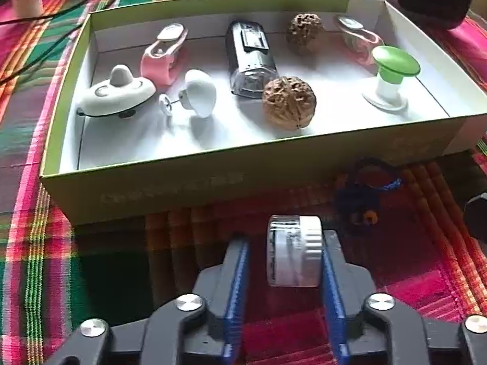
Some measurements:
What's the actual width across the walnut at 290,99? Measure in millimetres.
27mm
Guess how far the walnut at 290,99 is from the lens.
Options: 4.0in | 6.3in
6.3in
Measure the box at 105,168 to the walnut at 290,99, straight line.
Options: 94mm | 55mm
94mm
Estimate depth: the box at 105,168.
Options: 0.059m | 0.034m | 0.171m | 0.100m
0.100m
